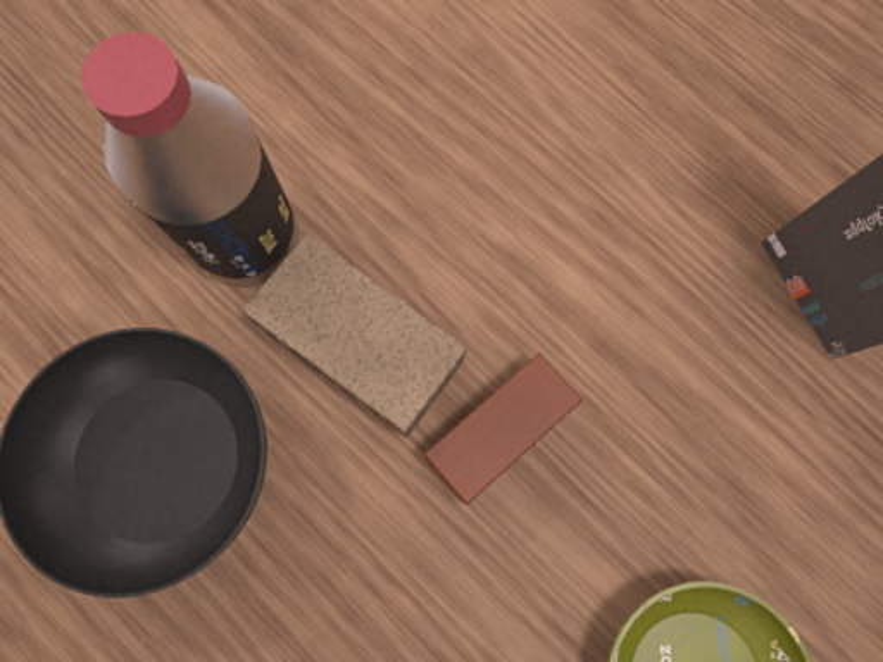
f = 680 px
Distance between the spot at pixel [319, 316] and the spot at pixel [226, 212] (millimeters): 63
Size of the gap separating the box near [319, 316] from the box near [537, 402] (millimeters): 12
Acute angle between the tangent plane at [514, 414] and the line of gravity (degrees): 90
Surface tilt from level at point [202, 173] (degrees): 63
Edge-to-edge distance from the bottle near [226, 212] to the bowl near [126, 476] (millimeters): 34
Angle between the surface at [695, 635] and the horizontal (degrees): 0
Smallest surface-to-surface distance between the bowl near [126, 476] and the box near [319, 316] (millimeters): 21
